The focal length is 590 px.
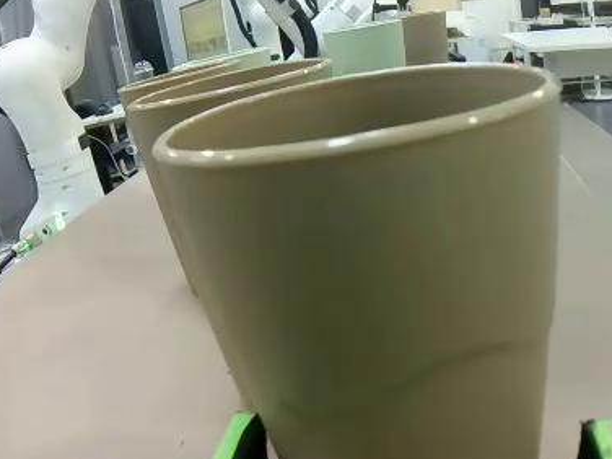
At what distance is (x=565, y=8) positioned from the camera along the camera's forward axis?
4735 millimetres

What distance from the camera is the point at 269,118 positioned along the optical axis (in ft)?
0.431

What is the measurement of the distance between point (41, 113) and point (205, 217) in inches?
36.69

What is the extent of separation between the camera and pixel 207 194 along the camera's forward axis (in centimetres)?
8.0

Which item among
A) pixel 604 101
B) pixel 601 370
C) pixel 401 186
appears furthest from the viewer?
pixel 604 101

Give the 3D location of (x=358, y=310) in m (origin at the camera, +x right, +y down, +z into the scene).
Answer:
(0.007, 0.011, 0.080)

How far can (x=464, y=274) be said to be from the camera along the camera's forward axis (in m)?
0.079

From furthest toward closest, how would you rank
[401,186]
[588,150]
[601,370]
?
[588,150] → [601,370] → [401,186]

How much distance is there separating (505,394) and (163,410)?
24.9 centimetres

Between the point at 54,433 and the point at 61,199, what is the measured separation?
0.734 m

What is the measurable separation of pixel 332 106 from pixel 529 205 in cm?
6.7

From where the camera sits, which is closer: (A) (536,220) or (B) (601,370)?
(A) (536,220)

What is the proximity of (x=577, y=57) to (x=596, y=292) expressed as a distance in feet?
4.862

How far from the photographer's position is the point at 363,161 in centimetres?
7.0

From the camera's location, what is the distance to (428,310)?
0.262ft

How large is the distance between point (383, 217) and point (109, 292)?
1.468 ft

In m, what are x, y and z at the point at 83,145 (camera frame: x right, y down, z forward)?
(-0.394, -0.147, 0.971)

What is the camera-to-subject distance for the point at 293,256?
7.8 centimetres

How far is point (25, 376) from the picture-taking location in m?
0.373

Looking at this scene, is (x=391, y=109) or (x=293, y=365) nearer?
(x=293, y=365)

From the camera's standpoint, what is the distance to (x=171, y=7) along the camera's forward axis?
5220mm

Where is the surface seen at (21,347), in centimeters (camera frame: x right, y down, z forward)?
(-22.7, 9.0, 41.8)
